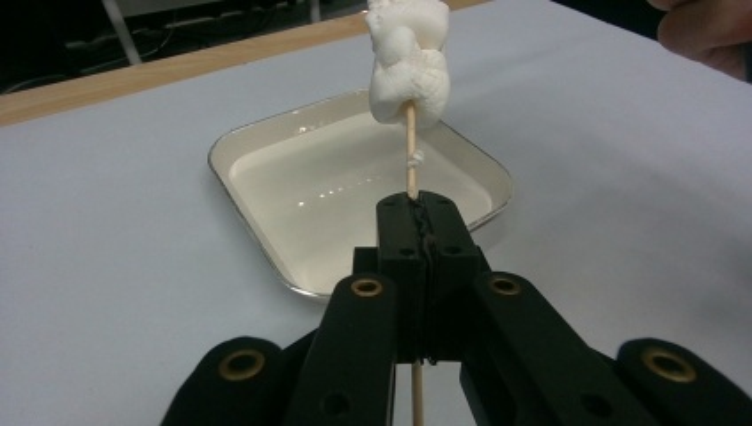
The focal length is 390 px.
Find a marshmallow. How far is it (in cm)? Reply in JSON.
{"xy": [408, 22], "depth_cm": 14.8}
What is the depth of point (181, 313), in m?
0.188
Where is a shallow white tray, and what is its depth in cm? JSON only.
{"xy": [305, 165], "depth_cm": 26.2}
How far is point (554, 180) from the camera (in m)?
0.262
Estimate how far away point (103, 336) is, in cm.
17.9
